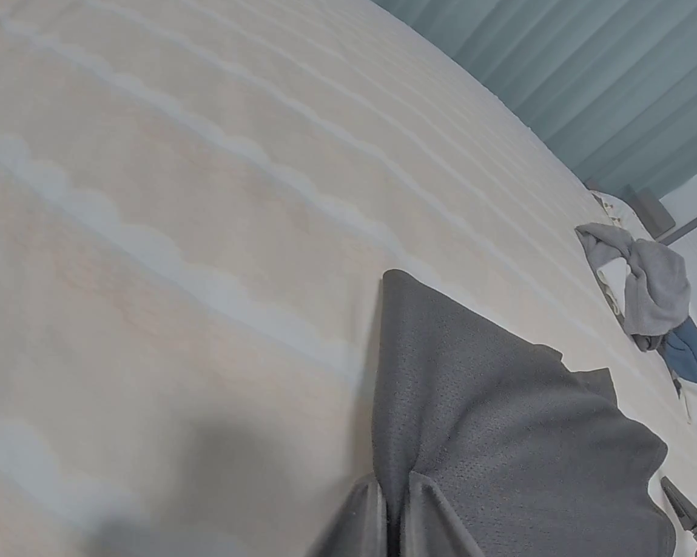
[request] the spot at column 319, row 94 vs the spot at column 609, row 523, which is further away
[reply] The spot at column 319, row 94.
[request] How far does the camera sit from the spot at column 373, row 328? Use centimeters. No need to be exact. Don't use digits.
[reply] Thirteen centimetres.
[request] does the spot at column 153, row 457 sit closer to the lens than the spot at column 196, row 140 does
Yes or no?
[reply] Yes.
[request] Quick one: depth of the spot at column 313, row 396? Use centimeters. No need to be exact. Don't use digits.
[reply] Ten centimetres.
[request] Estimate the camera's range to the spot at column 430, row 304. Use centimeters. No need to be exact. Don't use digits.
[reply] Fourteen centimetres.
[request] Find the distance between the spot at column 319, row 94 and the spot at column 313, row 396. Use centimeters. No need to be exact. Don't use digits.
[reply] Twenty-three centimetres.
